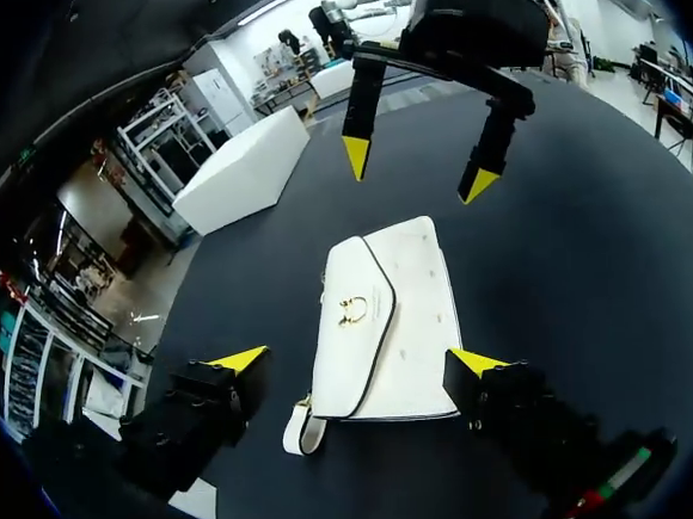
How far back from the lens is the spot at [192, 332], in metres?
The camera sees the spot at [192, 332] at a depth of 0.420m.

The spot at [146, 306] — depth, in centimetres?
The spot at [146, 306] sits 257.7cm from the camera.

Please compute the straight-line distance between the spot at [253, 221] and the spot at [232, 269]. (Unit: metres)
The vector from the spot at [253, 221] to the spot at [232, 269] has a length of 0.146m.

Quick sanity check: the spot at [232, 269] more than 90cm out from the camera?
no

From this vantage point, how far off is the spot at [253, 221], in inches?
Looking through the camera, the spot at [253, 221] is about 22.9in away.

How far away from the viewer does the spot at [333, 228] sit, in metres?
The distance from the camera to the spot at [333, 228] is 0.423m.

